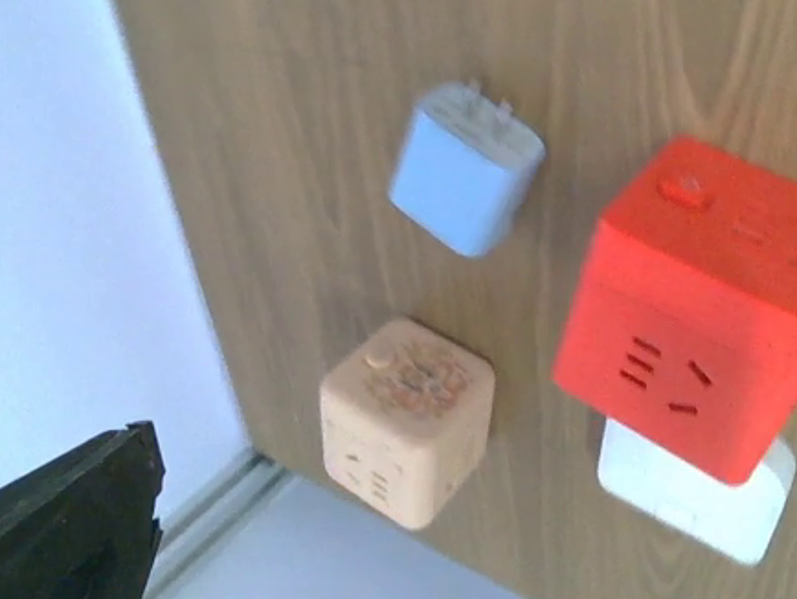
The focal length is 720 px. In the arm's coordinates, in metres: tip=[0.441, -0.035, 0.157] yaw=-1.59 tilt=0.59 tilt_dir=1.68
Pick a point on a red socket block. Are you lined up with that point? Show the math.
Red socket block: at (722, 267)
Where the gripper would land: (777, 121)
Gap right in the image ≈ 0.004 m
Gap up in the image ≈ -0.016 m
Image right, in the arm's axes = (cos(yaw), sin(yaw)) = (cos(-1.59), sin(-1.59)) = (-0.019, -1.000)
Image up, in the arm's axes = (-sin(yaw), cos(yaw)) = (1.000, -0.019)
Move = gap right × image right + gap up × image up = 0.004 × (-0.019, -1.000) + (-0.016) × (1.000, -0.019) = (-0.016, -0.004) m
New position = tip + move = (0.441, -0.035) + (-0.016, -0.004) = (0.425, -0.039) m
Distance to move = √((-0.016)² + (-0.004)²) = 0.016 m
Lined up (within 0.02 m)? 0.016 < 0.02, so yes
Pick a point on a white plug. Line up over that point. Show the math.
White plug: at (726, 517)
Where the gripper would land: (777, 121)
Gap right in the image ≈ 0.012 m, after correcting for the viewing angle (in raw pixels, the point is left of the landing spot)
Gap up in the image ≈ -0.141 m
Image right, in the arm's axes = (cos(yaw), sin(yaw)) = (cos(-1.59), sin(-1.59)) = (-0.019, -1.000)
Image up, in the arm's axes = (-sin(yaw), cos(yaw)) = (1.000, -0.019)
Move = gap right × image right + gap up × image up = 0.012 × (-0.019, -1.000) + (-0.141) × (1.000, -0.019) = (-0.141, -0.009) m
New position = tip + move = (0.441, -0.035) + (-0.141, -0.009) = (0.300, -0.044) m
Distance to move = √((-0.141)² + (-0.009)²) = 0.141 m
Lined up before moving (within 0.02 m)? 0.141 ≥ 0.02, so no
